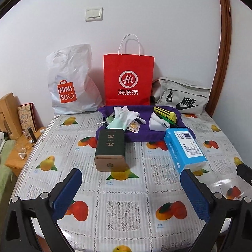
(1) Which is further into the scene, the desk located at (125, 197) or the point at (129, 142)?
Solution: The point at (129, 142).
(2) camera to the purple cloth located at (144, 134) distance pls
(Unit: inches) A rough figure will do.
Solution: 16 in.
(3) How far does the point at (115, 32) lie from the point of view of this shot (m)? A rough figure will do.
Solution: 0.49 m.
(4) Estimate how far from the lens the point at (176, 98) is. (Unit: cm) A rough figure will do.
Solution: 57 cm.
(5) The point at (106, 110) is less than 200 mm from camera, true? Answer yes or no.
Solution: No.
